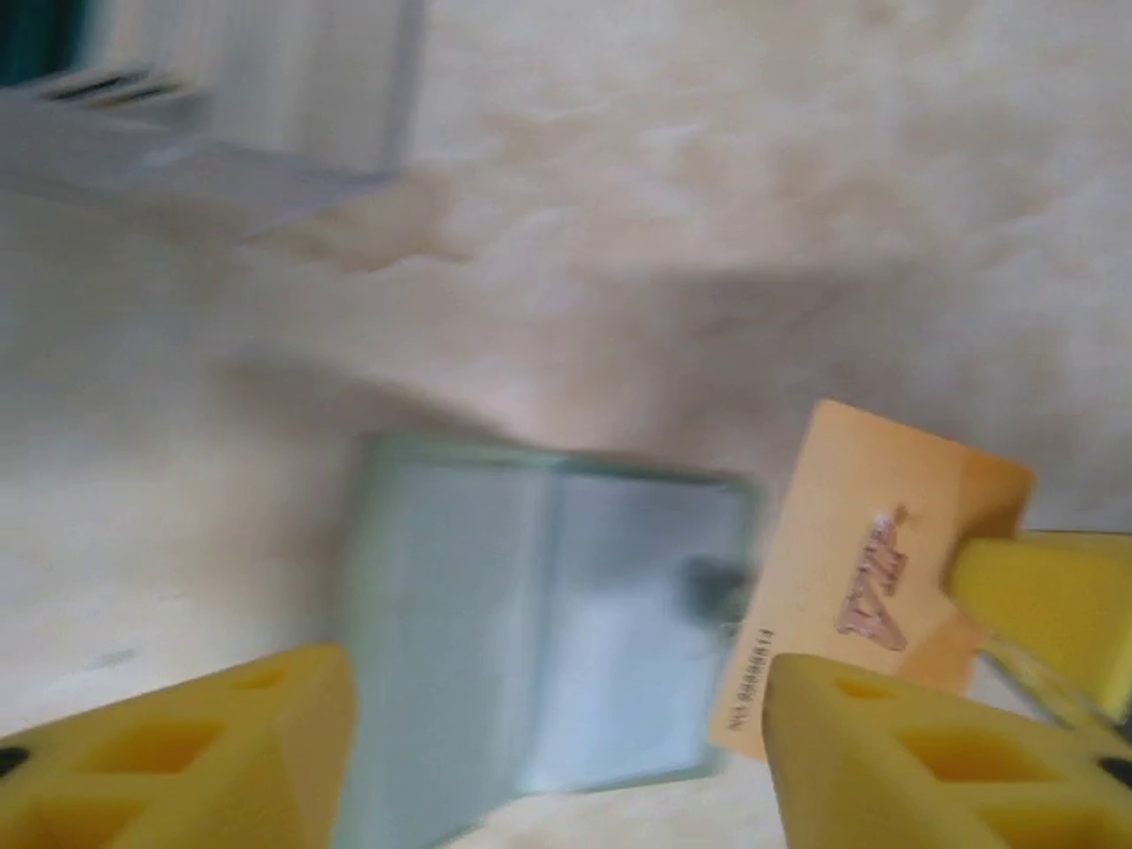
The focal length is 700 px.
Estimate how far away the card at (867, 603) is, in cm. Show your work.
Actual size: about 5.5 cm
Edge pixels: (762, 568), (980, 642)
Size in the image = sqrt((980 - 762)^2 + (642 - 568)^2) = 230 px
Distance from the camera = focal length * actual size / size in the image = 700 * 5.5 / 230 = 16.7 cm
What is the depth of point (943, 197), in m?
0.291
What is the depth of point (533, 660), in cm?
21.0
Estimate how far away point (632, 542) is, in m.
0.225
